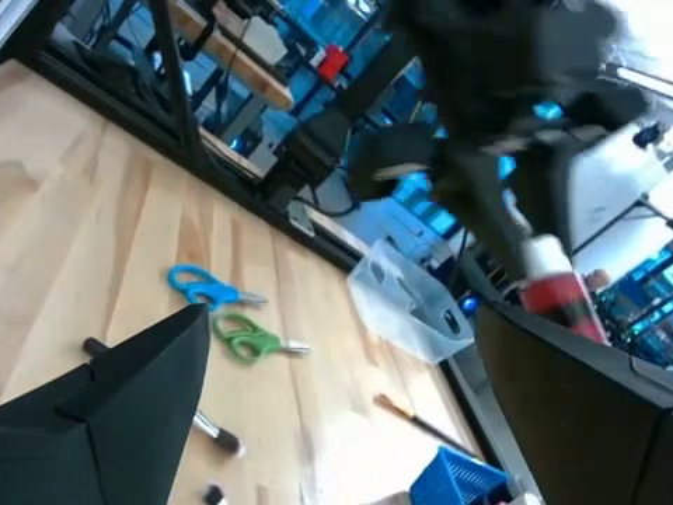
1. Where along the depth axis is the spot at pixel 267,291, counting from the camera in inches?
About 21.2 in from the camera.
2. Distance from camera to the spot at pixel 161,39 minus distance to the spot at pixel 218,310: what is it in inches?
Looks like 3.0 in.
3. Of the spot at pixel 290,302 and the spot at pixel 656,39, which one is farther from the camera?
I'd go with the spot at pixel 656,39.
